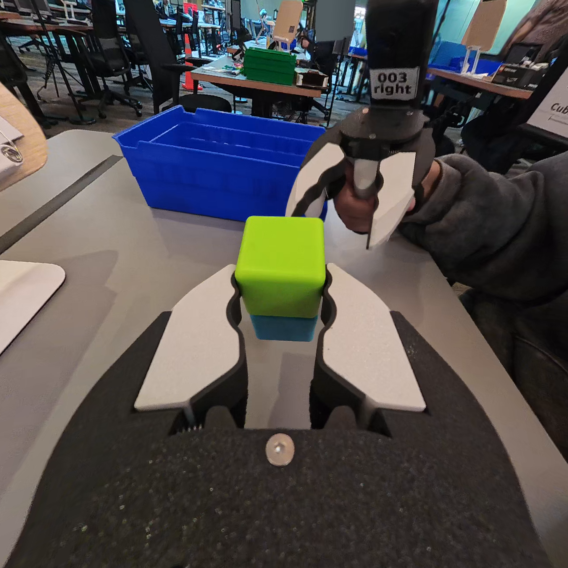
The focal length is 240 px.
What's the additional depth of the spot at pixel (206, 274) compared with the spot at pixel (396, 132)? -> 10cm
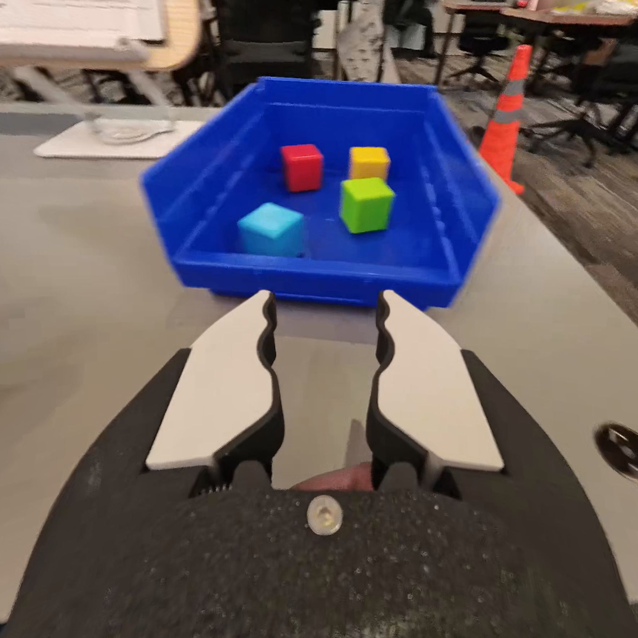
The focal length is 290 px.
What's the additional depth of the spot at pixel (388, 246) compared with the spot at pixel (225, 336)? -> 20cm
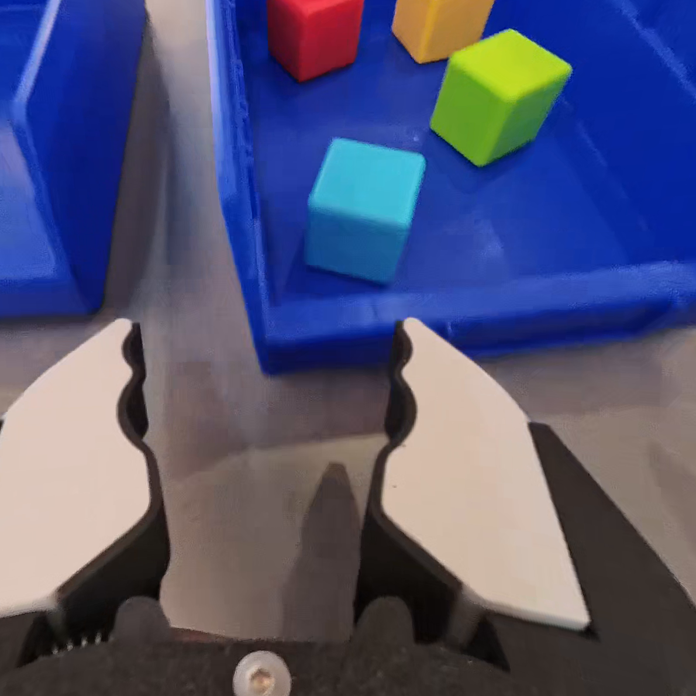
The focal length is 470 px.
What's the additional depth of the spot at pixel (376, 151) compared with the spot at pixel (221, 556)? -> 4cm
